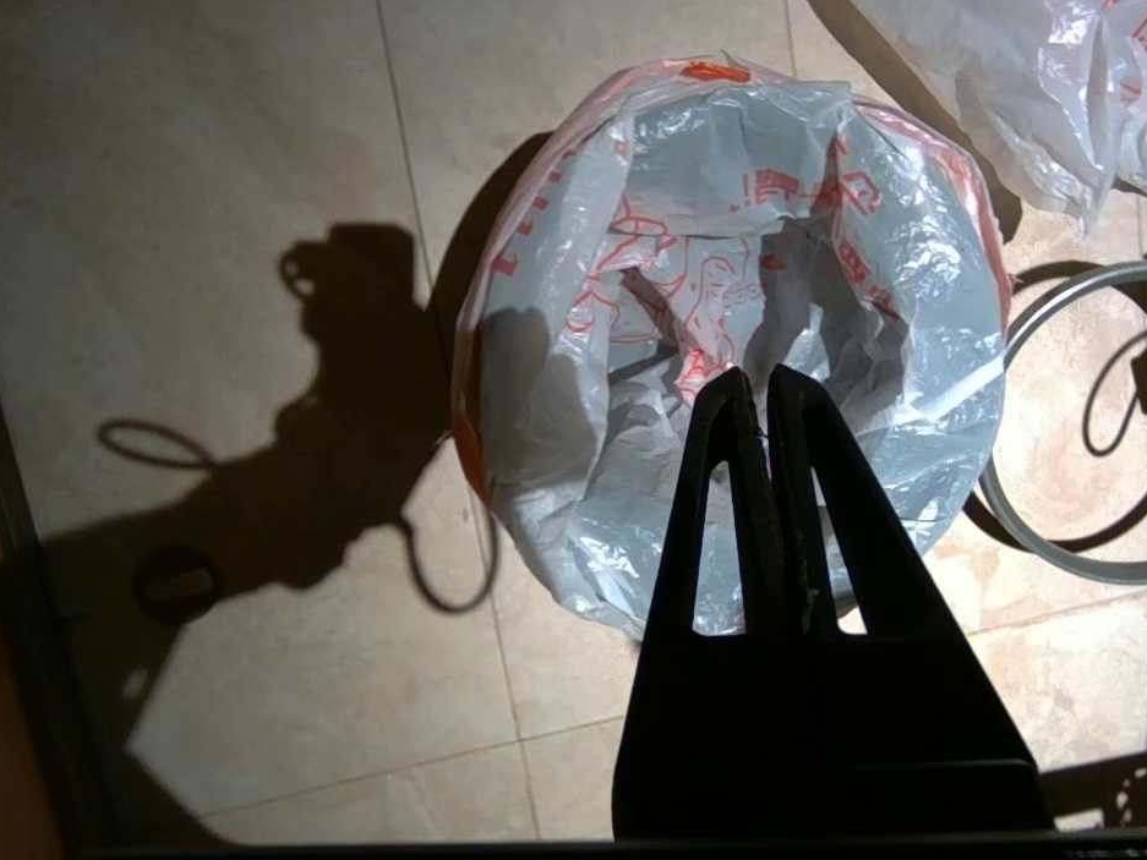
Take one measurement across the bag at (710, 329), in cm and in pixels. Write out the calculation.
True size: about 26.7 cm
Endpoints: (453, 408), (997, 243)
Apparent size = sqrt((997 - 453)^2 + (408 - 243)^2) = 568 px
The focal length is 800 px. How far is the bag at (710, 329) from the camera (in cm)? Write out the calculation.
Depth = focal length * true size / apparent size = 800 * 26.7 / 568 = 37.6 cm
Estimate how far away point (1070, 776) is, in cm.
74.7
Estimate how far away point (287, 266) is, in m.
0.581
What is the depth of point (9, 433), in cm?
56.1
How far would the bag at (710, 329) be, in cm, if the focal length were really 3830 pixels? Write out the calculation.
Depth = focal length * true size / apparent size = 3830 * 26.7 / 568 = 180.0 cm
